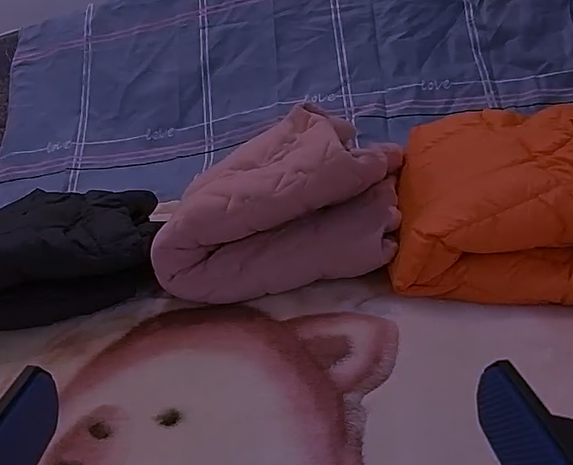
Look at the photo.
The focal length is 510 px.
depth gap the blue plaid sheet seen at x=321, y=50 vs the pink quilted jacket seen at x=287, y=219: 64.5 cm
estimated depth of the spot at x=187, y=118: 110.6 cm
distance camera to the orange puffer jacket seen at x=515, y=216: 35.8 cm
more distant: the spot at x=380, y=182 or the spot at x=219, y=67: the spot at x=219, y=67
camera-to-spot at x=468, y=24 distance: 103.0 cm
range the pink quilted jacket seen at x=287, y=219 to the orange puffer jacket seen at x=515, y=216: 18.6 cm
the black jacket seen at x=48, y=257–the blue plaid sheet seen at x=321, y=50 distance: 82.7 cm
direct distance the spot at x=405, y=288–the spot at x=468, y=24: 86.8 cm
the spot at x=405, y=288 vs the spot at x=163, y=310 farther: the spot at x=163, y=310
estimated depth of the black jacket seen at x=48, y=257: 43.1 cm
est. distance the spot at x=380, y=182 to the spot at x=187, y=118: 75.1 cm
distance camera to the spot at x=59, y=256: 43.5 cm
